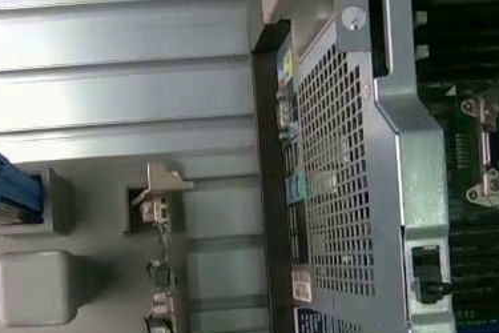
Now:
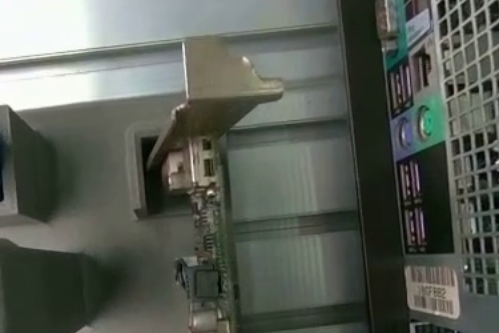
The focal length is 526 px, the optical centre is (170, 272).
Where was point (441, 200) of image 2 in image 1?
[304, 232]
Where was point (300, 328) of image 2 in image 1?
[227, 309]
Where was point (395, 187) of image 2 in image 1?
[287, 221]
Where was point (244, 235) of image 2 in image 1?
[193, 248]
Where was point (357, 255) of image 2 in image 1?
[265, 262]
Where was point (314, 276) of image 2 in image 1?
[237, 275]
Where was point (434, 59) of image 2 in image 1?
[300, 150]
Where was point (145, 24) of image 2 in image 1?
[134, 108]
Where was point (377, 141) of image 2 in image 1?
[276, 192]
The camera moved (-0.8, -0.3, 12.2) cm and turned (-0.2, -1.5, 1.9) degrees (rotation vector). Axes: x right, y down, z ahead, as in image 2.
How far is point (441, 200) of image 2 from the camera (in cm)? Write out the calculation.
Same point in image 1: (304, 232)
Lens distortion: small
Corrected for the turn = (304, 232) rotated by (0.2, 1.5, -1.9) degrees = (317, 225)
Parallax in x = 317 - 441 = -124 px
Pixels from centre = 317 - 170 = 147 px
Depth = (focal length * move right - pixels from centre * move ahead) / parallax = (526 * (-0.8) - 147 * 12.2) / (-124) = (-420.8 - 1793.4) / (-124) = -2214.2 / (-124) = 17.9 cm
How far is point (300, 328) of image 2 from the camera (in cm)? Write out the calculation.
Same point in image 1: (227, 309)
Lens distortion: small
Corrected for the turn = (227, 309) rotated by (0.2, 1.5, -1.9) degrees = (242, 305)
Parallax in x = 242 - 300 = -58 px
Pixels from centre = 242 - 170 = 72 px
Depth = (focal length * move right - pixels from centre * move ahead) / parallax = (526 * (-0.8) - 72 * 12.2) / (-58) = (-420.8 - 878.4) / (-58) = -1299.2 / (-58) = 22.4 cm
